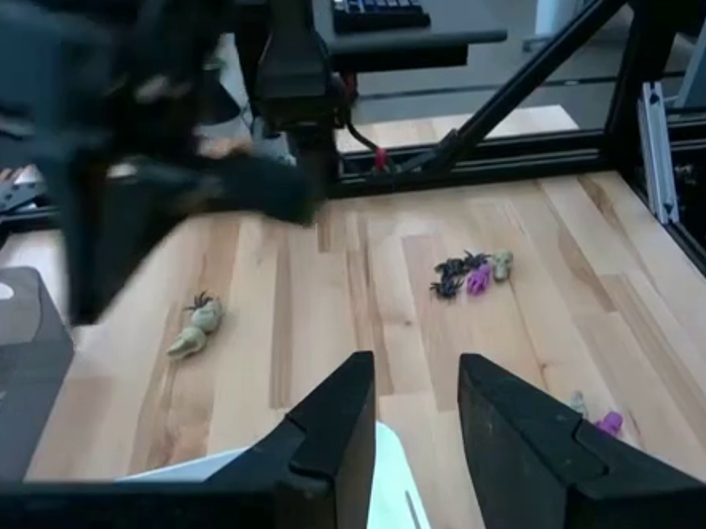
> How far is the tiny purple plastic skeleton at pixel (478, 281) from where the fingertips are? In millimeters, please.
Roughly 384 millimetres
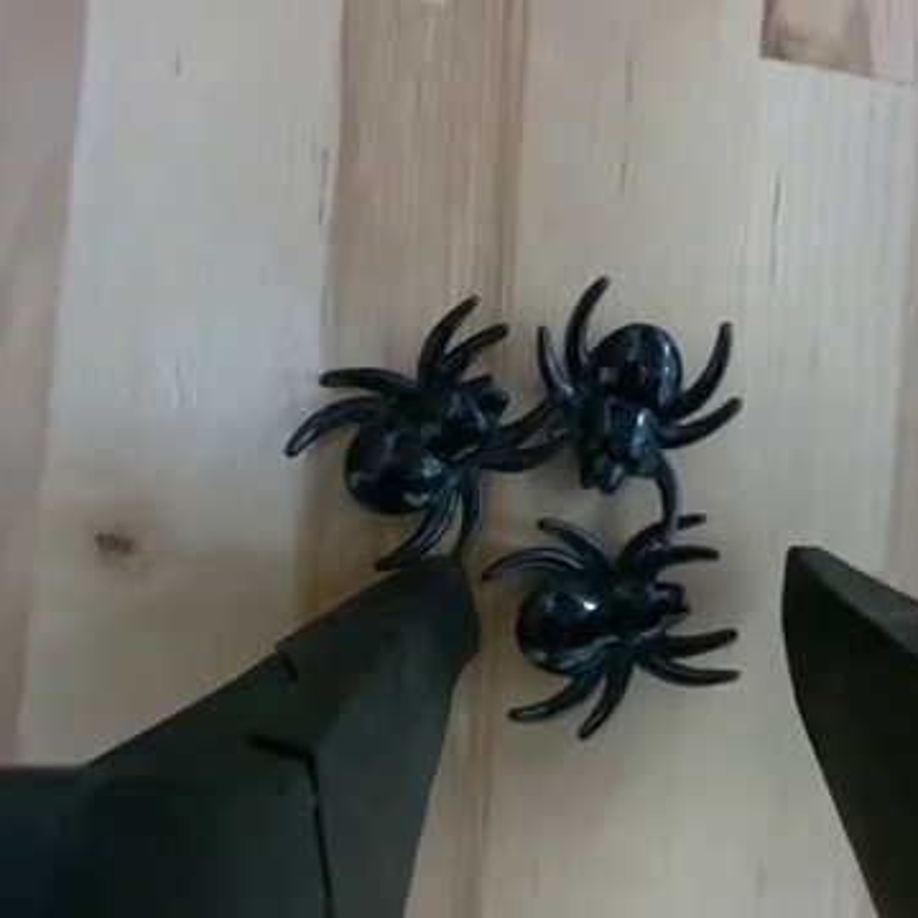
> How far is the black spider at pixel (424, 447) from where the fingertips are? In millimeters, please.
Roughly 35 millimetres
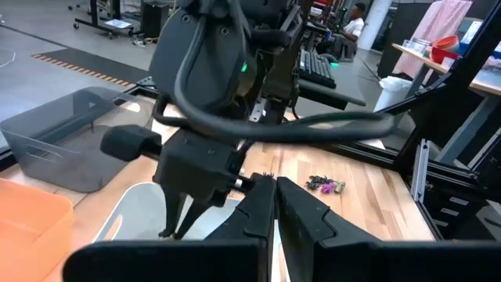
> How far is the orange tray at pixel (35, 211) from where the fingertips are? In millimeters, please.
Roughly 332 millimetres
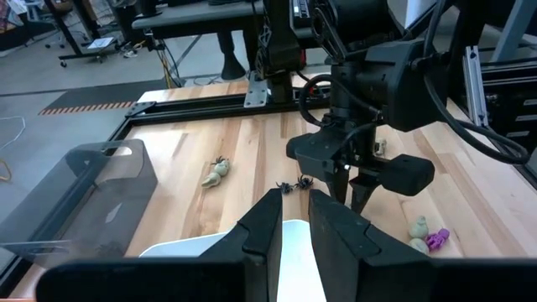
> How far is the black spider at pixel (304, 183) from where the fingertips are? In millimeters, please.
Roughly 334 millimetres
